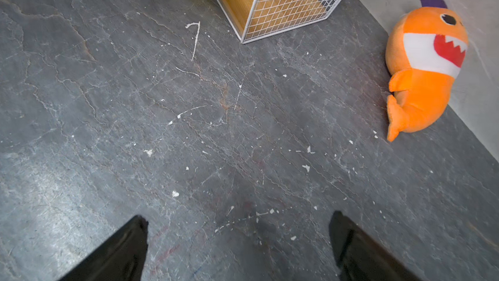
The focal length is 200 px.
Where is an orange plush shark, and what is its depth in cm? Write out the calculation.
Location: (428, 40)
Edges: (394, 139), (443, 1)
Span in the image = sqrt((443 - 394)^2 + (139 - 1)^2) = 146 px
True span: about 23.1 cm
Distance = focal length * true span / span in the image = 200 * 23.1 / 146 = 31.6 cm
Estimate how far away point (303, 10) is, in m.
0.349
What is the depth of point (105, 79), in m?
0.235
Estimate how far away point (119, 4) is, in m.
0.277
